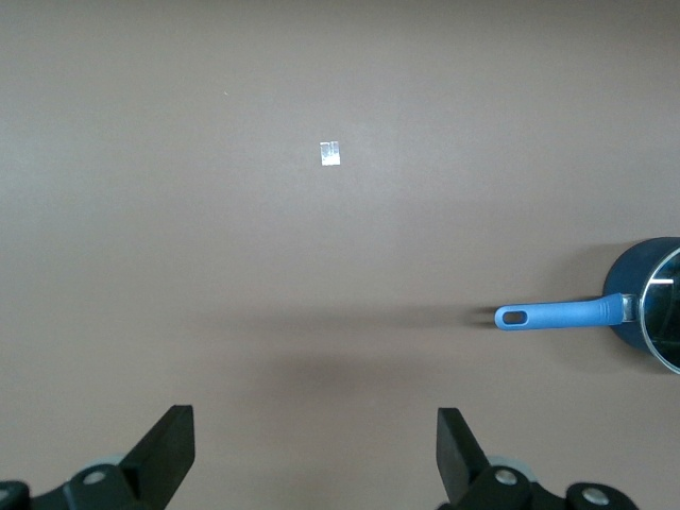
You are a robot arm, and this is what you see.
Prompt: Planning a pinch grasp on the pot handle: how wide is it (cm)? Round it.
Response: Somewhere near 3 cm.

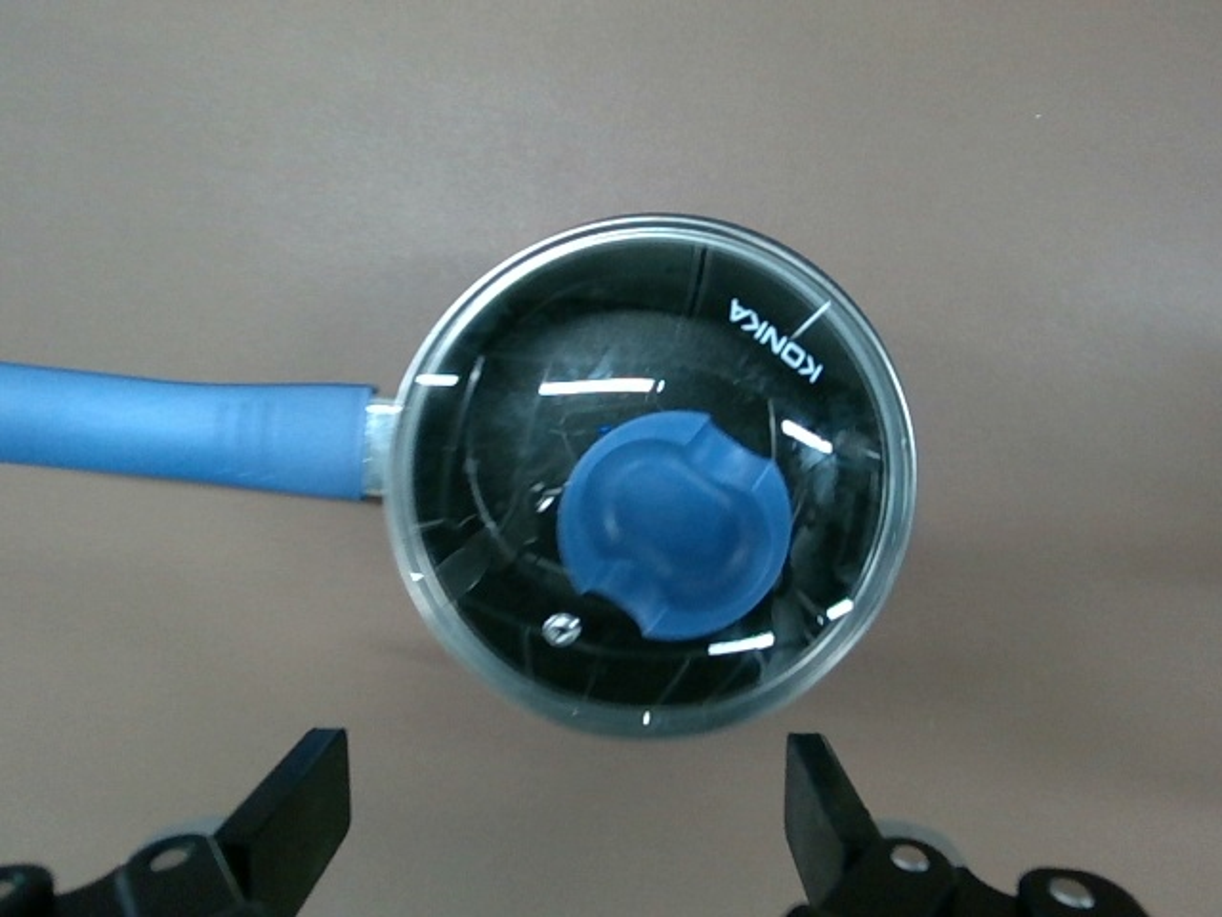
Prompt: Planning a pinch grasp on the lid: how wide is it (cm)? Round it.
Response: Somewhere near 17 cm.

